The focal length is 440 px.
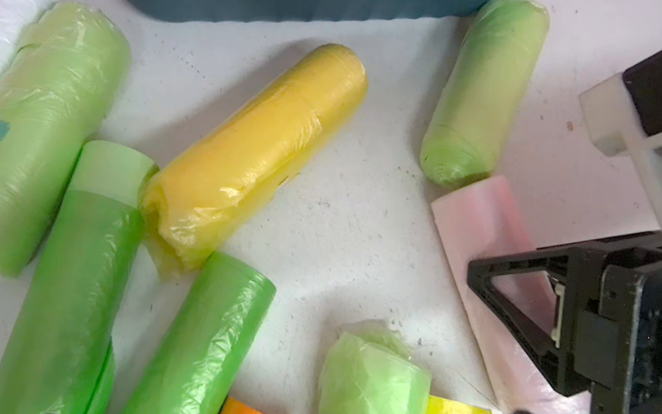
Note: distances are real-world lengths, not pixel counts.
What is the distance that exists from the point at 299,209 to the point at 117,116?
0.413ft

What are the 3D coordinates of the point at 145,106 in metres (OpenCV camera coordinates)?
(-0.118, -0.060, 0.266)

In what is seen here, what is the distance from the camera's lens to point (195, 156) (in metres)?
0.223

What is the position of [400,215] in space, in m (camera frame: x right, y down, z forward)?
(0.045, 0.005, 0.306)

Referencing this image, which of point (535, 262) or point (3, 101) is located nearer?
point (3, 101)

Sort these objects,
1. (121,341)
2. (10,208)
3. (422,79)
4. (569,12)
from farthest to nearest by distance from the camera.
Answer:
(569,12), (422,79), (121,341), (10,208)

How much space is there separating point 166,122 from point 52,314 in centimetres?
12.7

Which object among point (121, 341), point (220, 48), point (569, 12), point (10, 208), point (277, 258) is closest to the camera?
point (10, 208)

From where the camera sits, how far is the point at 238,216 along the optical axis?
22.9cm

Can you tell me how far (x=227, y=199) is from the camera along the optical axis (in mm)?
221

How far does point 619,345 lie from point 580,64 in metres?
0.286

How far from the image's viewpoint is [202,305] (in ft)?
0.709

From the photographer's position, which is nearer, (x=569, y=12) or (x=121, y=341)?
(x=121, y=341)

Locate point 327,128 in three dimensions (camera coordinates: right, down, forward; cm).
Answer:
(-0.3, -4.4, 26.2)

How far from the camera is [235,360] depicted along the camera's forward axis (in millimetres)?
217

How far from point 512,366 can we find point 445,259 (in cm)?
7.0

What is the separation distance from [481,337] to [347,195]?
4.61 inches

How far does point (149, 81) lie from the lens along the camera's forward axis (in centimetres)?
27.1

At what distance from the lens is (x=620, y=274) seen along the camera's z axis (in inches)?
7.62

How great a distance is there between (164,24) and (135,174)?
0.122m

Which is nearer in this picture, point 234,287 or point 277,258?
point 234,287

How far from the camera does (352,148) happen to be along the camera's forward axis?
0.307 m

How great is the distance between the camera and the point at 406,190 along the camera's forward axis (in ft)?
1.026
